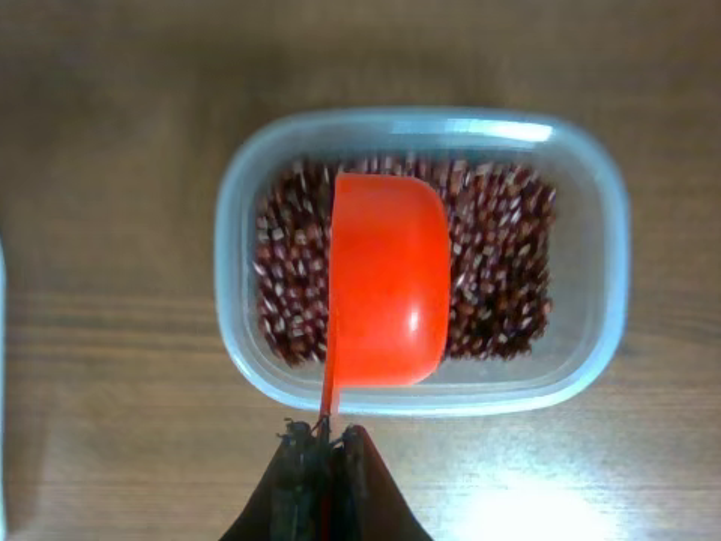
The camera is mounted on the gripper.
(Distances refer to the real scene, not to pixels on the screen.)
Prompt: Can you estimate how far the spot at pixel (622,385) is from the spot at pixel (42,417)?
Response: My estimate is 318 mm.

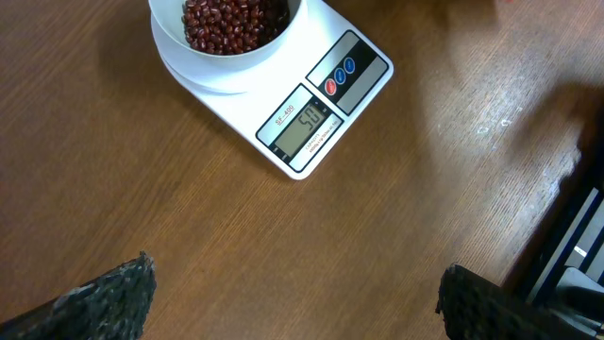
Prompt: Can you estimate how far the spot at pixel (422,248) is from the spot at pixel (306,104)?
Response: My estimate is 180 mm.

